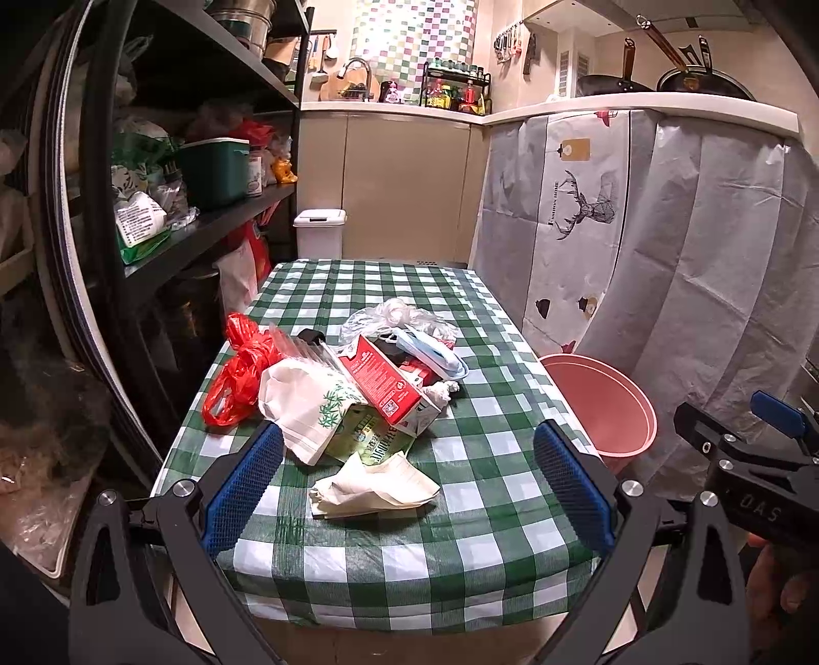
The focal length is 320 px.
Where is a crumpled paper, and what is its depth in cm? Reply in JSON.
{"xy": [371, 486], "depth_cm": 20.7}
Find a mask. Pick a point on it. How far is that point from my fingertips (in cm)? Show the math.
Where the fingertips would meet: at (410, 415), depth ~ 13.1 cm
Mask: at (433, 351), depth ~ 36.3 cm
Ahead = object depth - fingertip depth = 36.3 - 13.1 = 23.2 cm
Right of the fingertips ~ 2.6 cm
Down from the fingertips ~ -1.5 cm
Total distance = sqrt(ahead**2 + right**2 + down**2) = sqrt(23.2**2 + 2.6**2 + (-1.5)**2) = 23.4 cm
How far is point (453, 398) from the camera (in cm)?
37.1
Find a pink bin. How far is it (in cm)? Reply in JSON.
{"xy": [604, 404], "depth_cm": 52.4}
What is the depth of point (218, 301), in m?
0.686
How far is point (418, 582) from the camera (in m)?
0.182
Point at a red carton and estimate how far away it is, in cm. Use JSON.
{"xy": [387, 381], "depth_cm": 30.0}
